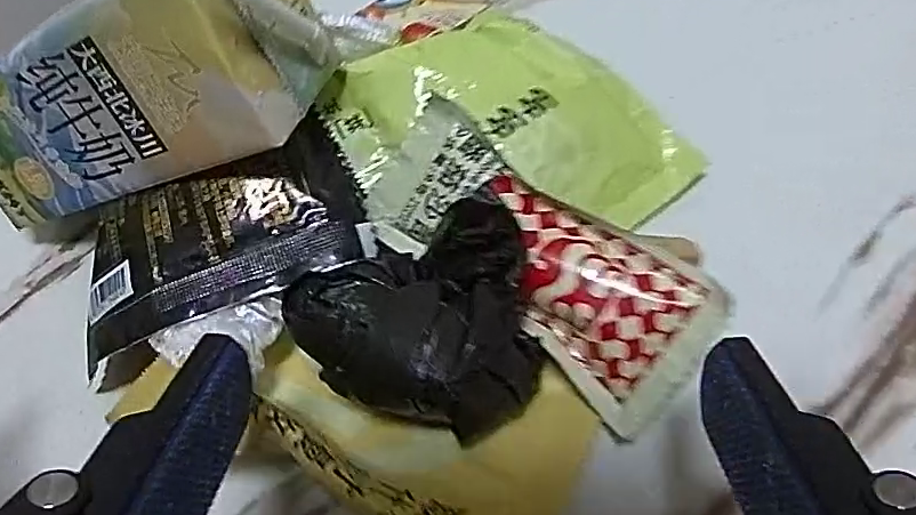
(1) If a robot asked for the leftmost of the straw and the yellow packet seen at (467, 491) picked the straw, did it make a mistake?
Solution: no
(2) Approaching the light green packet seen at (559, 123) to sweep it over to the straw: come at it from the left or right, in camera terms?
Solution: right
(3) Suppose a half-photo thumbnail must exclude the black foil wrapper. Which half, left or right, should it show?
Solution: right
(4) Would the black foil wrapper get closer to the centre if the camera's view shifted left?
Solution: yes
(5) If this picture were rotated 90 degrees clockwise, which of the black foil wrapper or the light green packet seen at (559, 123) would be further left?
Solution: the black foil wrapper
(6) If the image is split into two equal columns numbered 0 and 1 from the right, which holds the red-and-white checked sachet seen at (613, 297), column 0 or column 1?
Solution: column 0
